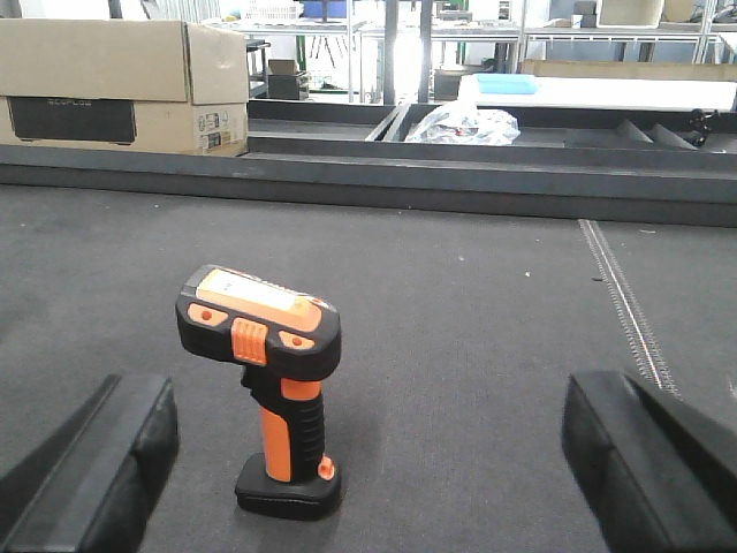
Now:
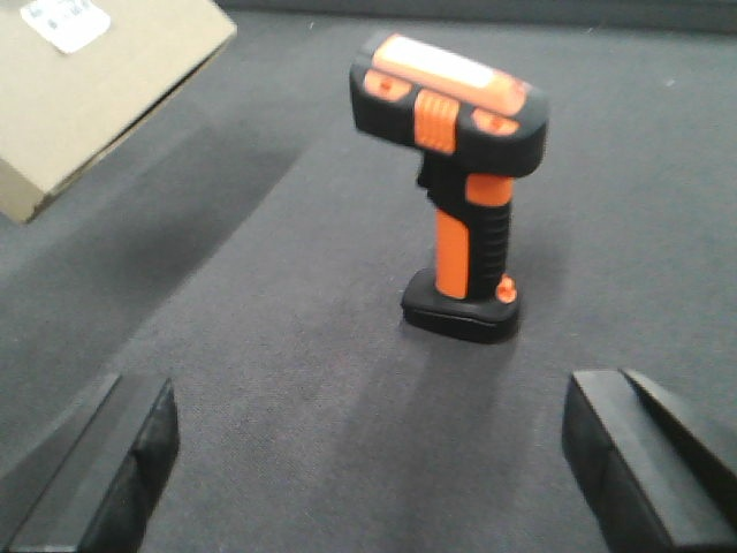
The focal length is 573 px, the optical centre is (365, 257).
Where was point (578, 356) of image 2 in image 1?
[390, 521]
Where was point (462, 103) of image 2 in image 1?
[269, 326]
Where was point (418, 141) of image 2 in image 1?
[236, 356]
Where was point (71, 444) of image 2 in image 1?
on the gripper
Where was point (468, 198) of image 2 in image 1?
[284, 395]
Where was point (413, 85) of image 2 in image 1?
[230, 314]
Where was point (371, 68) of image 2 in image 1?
[194, 301]
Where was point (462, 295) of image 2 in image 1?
[288, 478]
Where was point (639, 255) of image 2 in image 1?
[439, 417]
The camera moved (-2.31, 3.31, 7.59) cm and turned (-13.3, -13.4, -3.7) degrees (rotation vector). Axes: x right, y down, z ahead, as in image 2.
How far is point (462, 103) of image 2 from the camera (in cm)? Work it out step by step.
Same point in image 1: (269, 326)
Lens distortion: small
Corrected for the turn = (269, 326) rotated by (13.3, 13.4, 3.7) degrees = (405, 190)
Shift in y = 190 − 103 = 87 px
Pixels from centre = 190 − 257 = -67 px
Depth = (focal length × move down − pixels from centre × move ahead) ÷ shift = (573 × 3.31 − (-67) × 7.59) ÷ 87 = (1896.63 − (-508.53)) ÷ 87 = 2405.16 ÷ 87 = 27.6 cm
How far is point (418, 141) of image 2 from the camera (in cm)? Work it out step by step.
Same point in image 1: (236, 356)
Lens distortion: small
Corrected for the turn = (236, 356) rotated by (13.3, 13.4, 3.7) degrees = (372, 217)
Shift in y = 217 − 141 = 76 px
Pixels from centre = 217 − 257 = -40 px
Depth = (focal length × move down − pixels from centre × move ahead) ÷ shift = (573 × 3.31 − (-40) × 7.59) ÷ 76 = (1896.63 − (-303.6)) ÷ 76 = 2200.23 ÷ 76 = 29.0 cm
